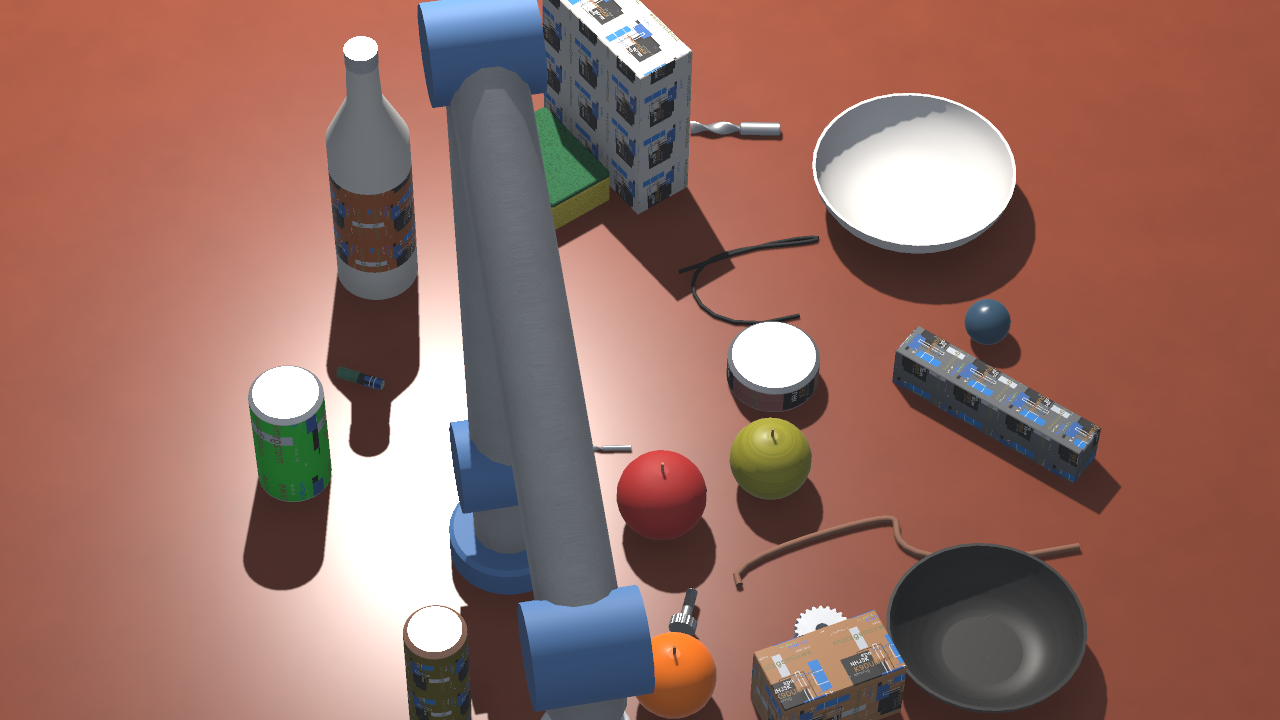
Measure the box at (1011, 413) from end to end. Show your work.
Real size: about 20.4 cm
Endpoints: (897, 349), (1093, 459)
Size in pixels = sqrt((1093 - 897)^2 + (459 - 349)^2) = 225 px
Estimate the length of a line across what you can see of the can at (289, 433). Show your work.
Real size: about 6.5 cm
Endpoints: (253, 438), (327, 429)
Size in pixels = sqrt((327 - 253)^2 + (438 - 429)^2) = 75 px
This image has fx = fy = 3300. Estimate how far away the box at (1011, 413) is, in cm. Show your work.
Depth = focal length * real size / size in pixels = 3300 * 20.4 / 225 = 299.2 cm
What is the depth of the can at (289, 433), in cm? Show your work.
Depth = focal length * real size / size in pixels = 3300 * 6.5 / 75 = 286.0 cm
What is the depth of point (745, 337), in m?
3.031
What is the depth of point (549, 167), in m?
3.150
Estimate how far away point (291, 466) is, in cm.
290.6
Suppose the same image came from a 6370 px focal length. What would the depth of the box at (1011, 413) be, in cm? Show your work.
Depth = focal length * real size / size in pixels = 6370 * 20.4 / 225 = 577.5 cm
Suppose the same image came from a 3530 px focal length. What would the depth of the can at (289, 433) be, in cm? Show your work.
Depth = focal length * real size / size in pixels = 3530 * 6.5 / 75 = 305.9 cm
